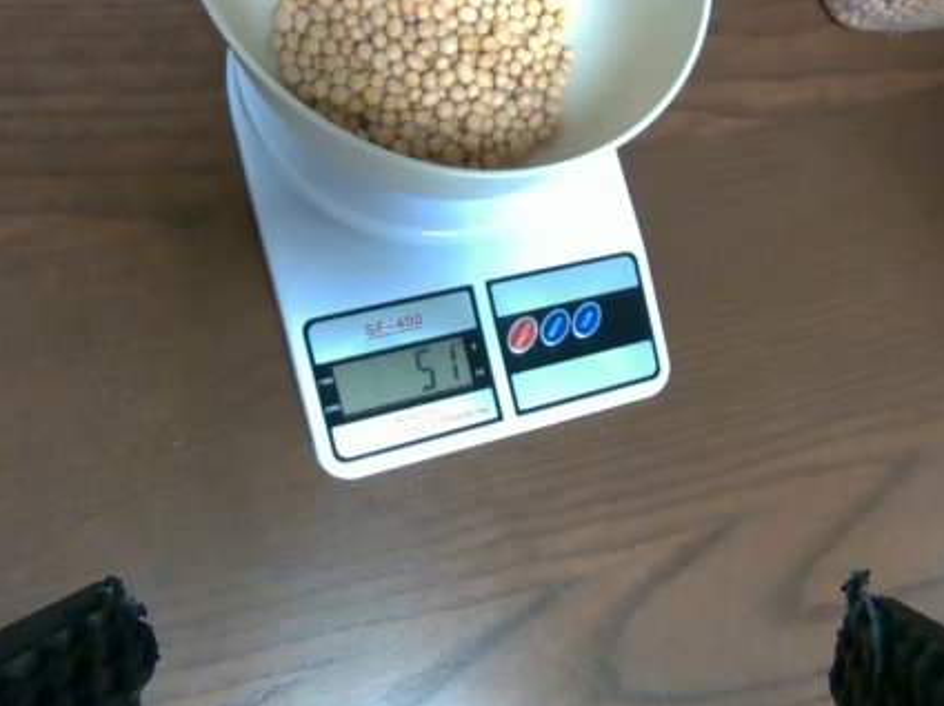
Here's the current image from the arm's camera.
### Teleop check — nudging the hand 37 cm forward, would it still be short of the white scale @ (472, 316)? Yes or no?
no

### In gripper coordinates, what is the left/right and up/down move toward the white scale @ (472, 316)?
left: 1.0 cm and down: 3.1 cm

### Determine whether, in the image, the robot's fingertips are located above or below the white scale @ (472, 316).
below

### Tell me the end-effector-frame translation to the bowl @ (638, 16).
right: 5.1 cm, up: 7.6 cm and forward: 21.8 cm

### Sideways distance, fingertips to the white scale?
left: 1.0 cm

